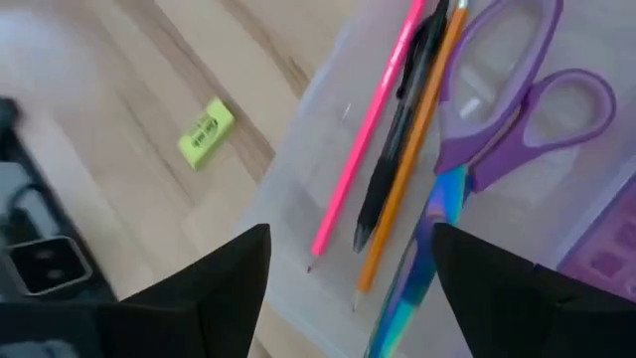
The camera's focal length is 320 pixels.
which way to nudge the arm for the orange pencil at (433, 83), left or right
right
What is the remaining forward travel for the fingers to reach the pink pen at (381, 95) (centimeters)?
8.6 centimeters
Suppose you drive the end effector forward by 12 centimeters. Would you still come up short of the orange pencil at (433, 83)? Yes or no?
no
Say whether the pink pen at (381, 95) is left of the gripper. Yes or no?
no
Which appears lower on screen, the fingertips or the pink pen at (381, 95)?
the fingertips
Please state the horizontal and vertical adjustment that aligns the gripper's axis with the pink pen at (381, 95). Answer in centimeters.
2.3 centimeters to the right / 3.7 centimeters up
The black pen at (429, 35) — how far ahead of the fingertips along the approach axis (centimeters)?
8.6 centimeters
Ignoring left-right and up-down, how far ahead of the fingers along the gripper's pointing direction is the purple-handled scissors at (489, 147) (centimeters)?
4.6 centimeters
